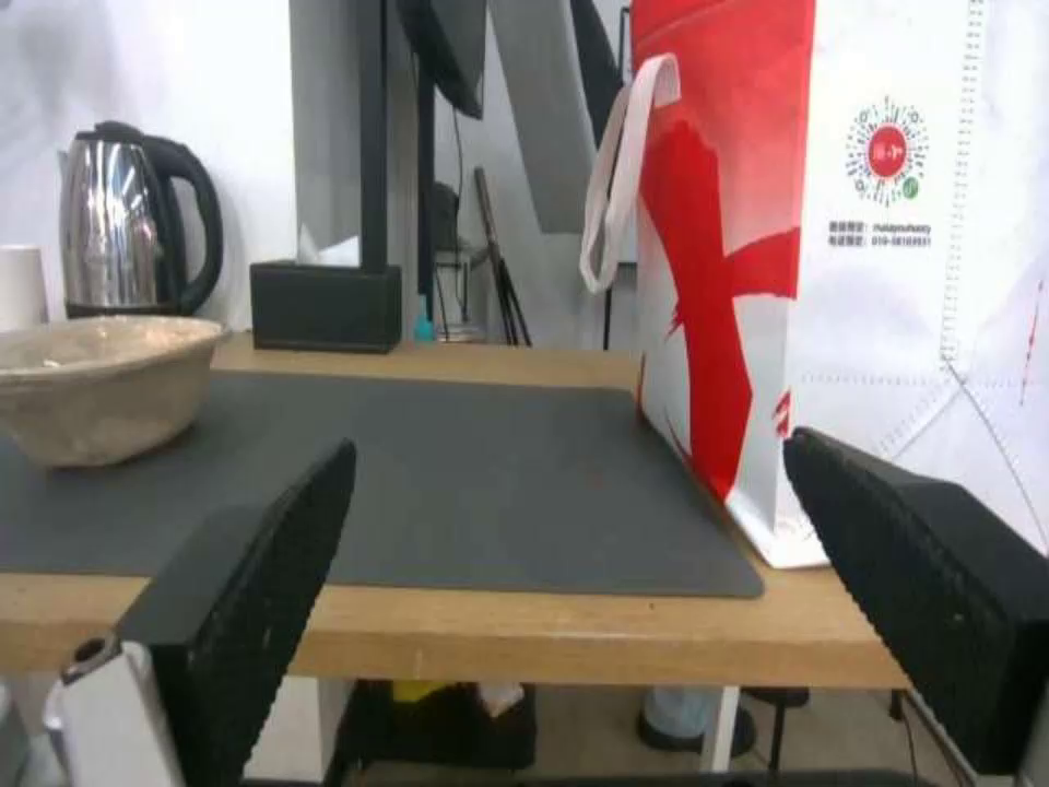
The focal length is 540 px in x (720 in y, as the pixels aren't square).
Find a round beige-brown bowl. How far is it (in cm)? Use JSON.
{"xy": [99, 389], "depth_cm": 35.9}
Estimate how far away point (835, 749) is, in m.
1.40
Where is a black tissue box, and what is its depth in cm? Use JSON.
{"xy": [307, 307], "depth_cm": 79.1}
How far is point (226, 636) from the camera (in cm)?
7.2
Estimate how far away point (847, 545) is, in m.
0.10
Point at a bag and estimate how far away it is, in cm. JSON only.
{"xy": [843, 178], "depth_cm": 29.5}
